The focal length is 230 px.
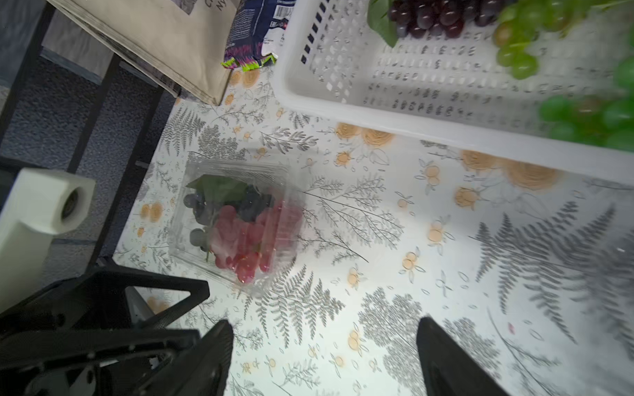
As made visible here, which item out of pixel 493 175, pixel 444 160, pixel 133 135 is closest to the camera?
pixel 493 175

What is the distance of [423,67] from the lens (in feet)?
0.85

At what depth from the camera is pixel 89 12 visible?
329 mm

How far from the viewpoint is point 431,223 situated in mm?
227

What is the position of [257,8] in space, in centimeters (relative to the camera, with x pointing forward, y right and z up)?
(35.4, -8.9, 26.7)

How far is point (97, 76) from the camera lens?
45.0cm

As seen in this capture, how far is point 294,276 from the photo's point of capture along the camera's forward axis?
0.943 feet

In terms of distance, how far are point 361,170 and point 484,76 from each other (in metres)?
0.15

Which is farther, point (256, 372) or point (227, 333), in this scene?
point (256, 372)

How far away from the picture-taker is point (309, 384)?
0.25 m

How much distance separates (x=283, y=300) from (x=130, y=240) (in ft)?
1.29

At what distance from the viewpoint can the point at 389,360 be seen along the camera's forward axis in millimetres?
221

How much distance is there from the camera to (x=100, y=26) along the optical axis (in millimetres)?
338

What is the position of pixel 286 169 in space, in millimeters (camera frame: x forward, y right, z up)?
(328, -42, 37)

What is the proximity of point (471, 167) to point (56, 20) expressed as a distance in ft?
2.14

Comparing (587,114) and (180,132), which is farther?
(180,132)

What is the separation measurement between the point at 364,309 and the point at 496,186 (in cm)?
16.7

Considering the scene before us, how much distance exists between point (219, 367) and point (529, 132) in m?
0.28

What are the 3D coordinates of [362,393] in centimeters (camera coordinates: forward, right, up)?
(22.7, 4.5, -17.9)

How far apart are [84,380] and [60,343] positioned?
28 millimetres

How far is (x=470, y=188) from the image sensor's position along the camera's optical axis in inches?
8.57

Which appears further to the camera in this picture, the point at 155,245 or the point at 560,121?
the point at 155,245

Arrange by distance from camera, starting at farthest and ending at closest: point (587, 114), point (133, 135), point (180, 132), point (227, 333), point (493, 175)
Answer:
point (133, 135) → point (180, 132) → point (493, 175) → point (587, 114) → point (227, 333)
